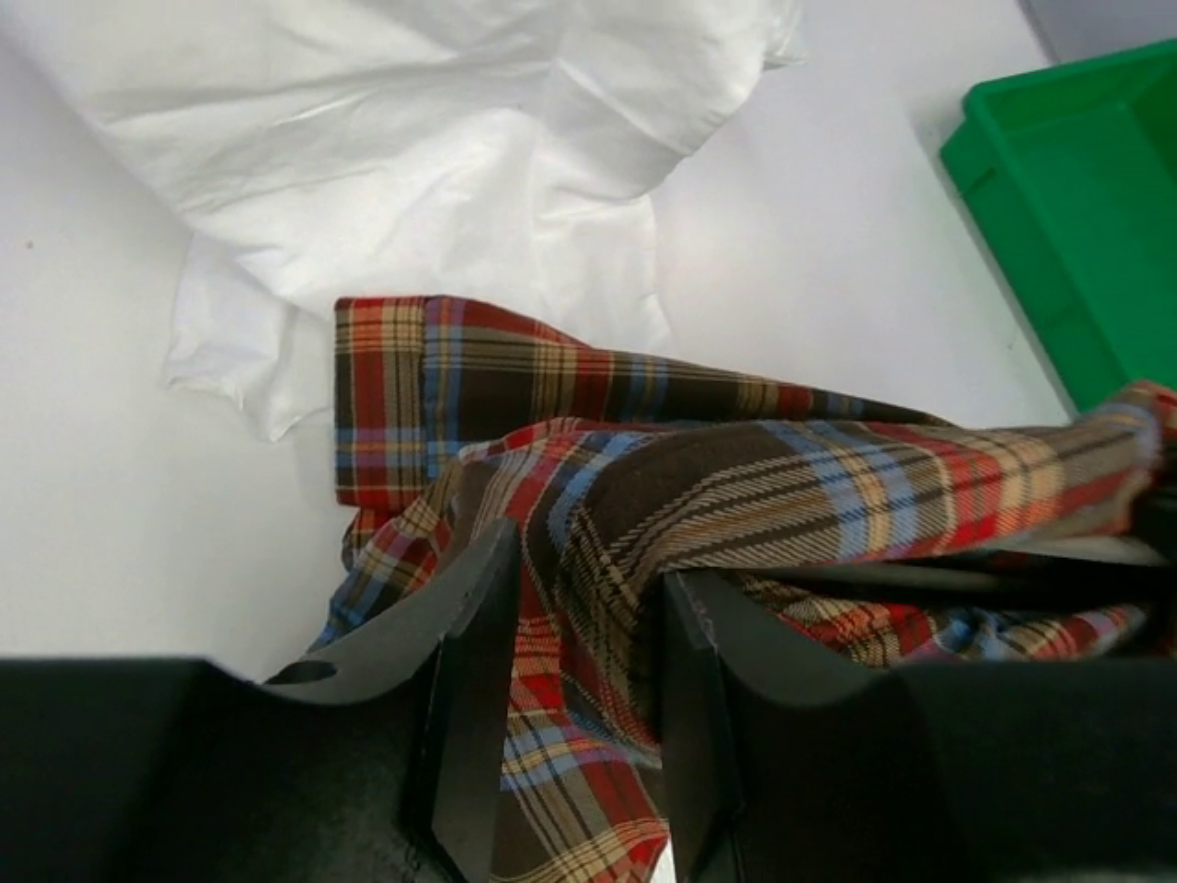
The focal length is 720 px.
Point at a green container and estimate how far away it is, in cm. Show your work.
Position in the image: (1060, 157)
Edges: (1059, 67), (1059, 372)
Span in pixels = 372 - 67 = 305 px
True span: about 24.9 cm
Distance from the camera = focal length * true span / span in pixels = 720 * 24.9 / 305 = 58.8 cm
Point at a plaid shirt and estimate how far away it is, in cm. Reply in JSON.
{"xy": [611, 504], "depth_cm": 13.5}
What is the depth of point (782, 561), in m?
0.13
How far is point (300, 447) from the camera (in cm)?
43.9
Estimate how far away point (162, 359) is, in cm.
44.2
